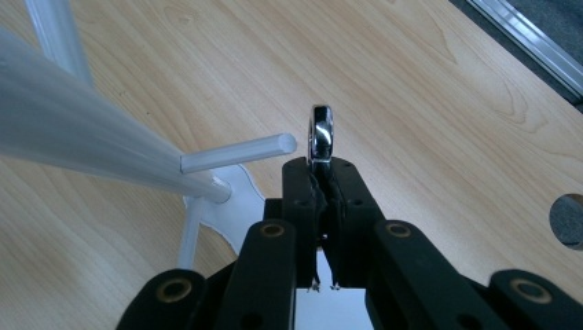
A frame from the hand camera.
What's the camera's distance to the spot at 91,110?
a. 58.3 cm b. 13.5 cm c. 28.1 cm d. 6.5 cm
d.
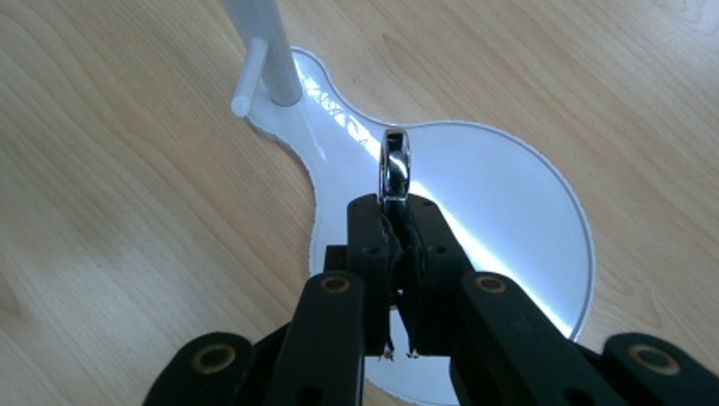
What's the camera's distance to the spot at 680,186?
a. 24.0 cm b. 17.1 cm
a.
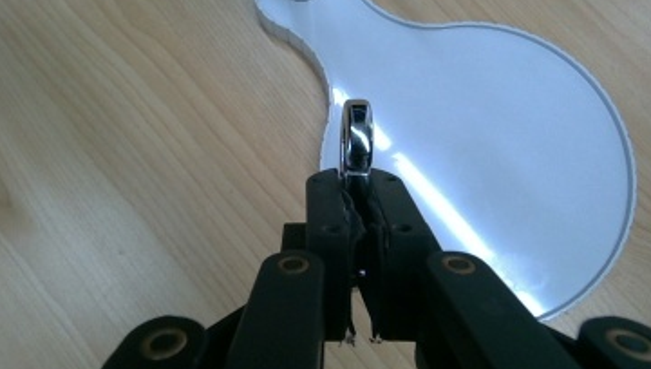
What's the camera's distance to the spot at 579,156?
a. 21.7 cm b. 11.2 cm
a.
